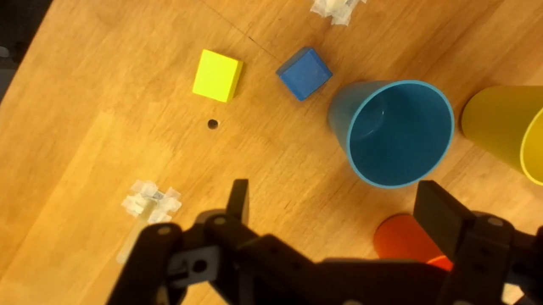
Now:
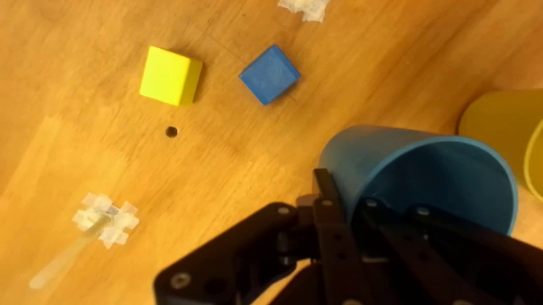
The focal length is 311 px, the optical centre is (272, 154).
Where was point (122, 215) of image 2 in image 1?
[167, 200]
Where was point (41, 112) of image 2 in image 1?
[96, 108]
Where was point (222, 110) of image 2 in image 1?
[259, 104]
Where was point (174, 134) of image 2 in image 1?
[215, 126]
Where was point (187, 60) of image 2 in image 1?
[236, 62]
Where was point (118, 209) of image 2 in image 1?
[163, 194]
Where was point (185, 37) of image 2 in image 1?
[228, 38]
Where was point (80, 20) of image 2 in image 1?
[134, 24]
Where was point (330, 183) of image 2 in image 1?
on the gripper
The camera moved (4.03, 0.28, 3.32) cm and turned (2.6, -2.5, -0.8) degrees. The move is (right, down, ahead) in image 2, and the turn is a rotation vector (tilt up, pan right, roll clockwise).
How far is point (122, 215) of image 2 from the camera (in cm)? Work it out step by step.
Match in image 1: (167, 200)
Lens distortion: small
Corrected for the turn = (167, 200) rotated by (-2.6, 2.5, 0.8) degrees = (180, 212)
Parallax in x = 180 − 122 = 58 px
Pixels from centre = 180 − 272 = -92 px
Depth = (focal length × move right − pixels from centre × move ahead) / parallax = (311 × 4.03 − (-92) × 3.32) / 58 = (1253.33 − (-305.44)) / 58 = 1558.77 / 58 = 26.9 cm
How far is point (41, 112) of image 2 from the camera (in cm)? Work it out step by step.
Match in image 1: (96, 108)
Lens distortion: small
Corrected for the turn = (96, 108) rotated by (-2.6, 2.5, 0.8) degrees = (115, 121)
Parallax in x = 115 − 41 = 74 px
Pixels from centre = 115 − 272 = -157 px
Depth = (focal length × move right − pixels from centre × move ahead) / parallax = (311 × 4.03 − (-157) × 3.32) / 74 = (1253.33 − (-521.24)) / 74 = 1774.57 / 74 = 24.0 cm
